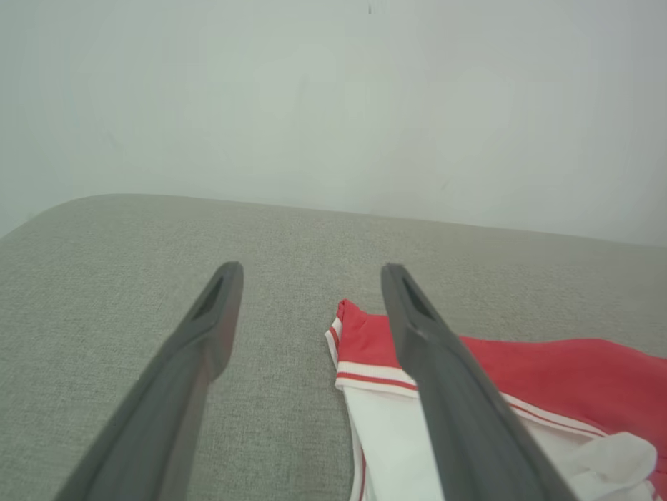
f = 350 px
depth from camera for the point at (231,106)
Approximately 22.2 inches
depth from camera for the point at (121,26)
Approximately 19.5 inches
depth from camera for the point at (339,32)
Approximately 20.8 inches
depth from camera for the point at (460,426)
Approximately 2.5 inches
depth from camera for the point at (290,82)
Approximately 21.8 inches
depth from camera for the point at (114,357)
Approximately 8.3 inches
